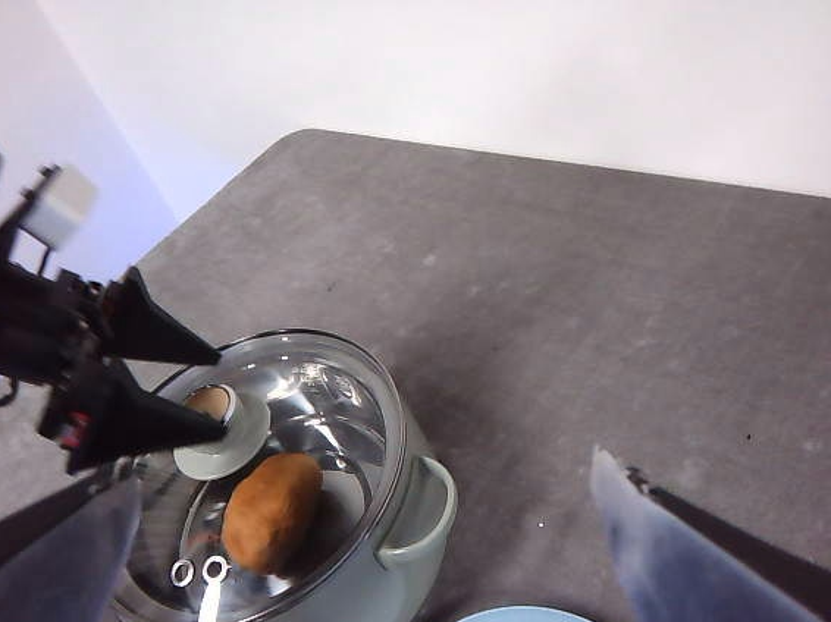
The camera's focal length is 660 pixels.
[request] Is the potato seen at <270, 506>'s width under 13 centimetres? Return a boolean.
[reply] True
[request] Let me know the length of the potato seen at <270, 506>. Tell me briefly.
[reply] Approximately 8.9 centimetres.
